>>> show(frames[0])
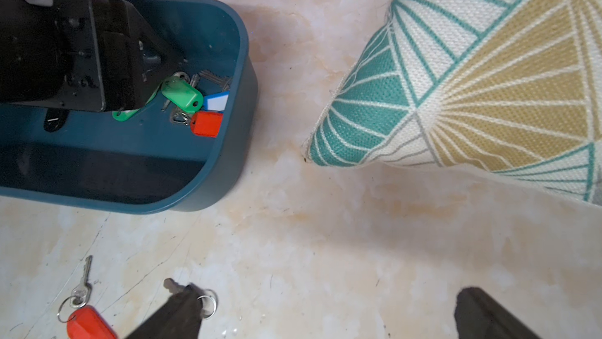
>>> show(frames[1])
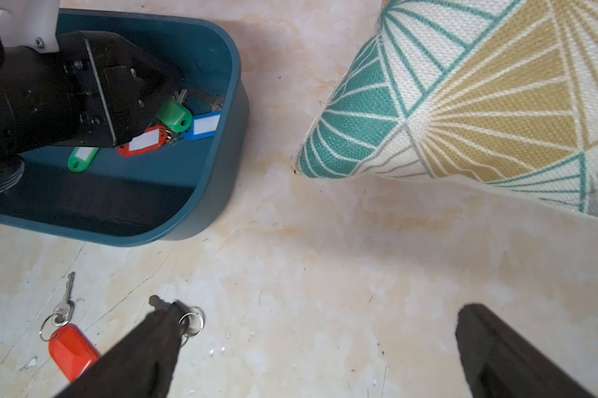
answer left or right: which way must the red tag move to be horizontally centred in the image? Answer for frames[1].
right
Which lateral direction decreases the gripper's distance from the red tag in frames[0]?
left
